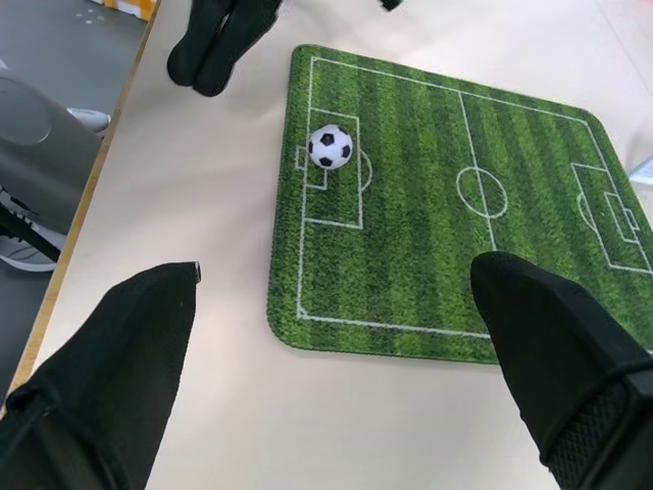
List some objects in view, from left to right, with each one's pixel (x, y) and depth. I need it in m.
small soccer ball: [331, 147], 0.195 m
green soccer field mat: [374, 253], 0.192 m

